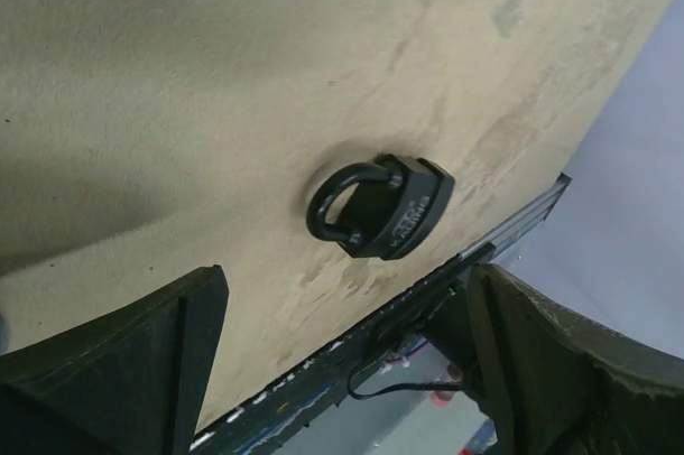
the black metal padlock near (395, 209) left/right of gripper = Right
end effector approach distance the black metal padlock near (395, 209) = 6.4 cm
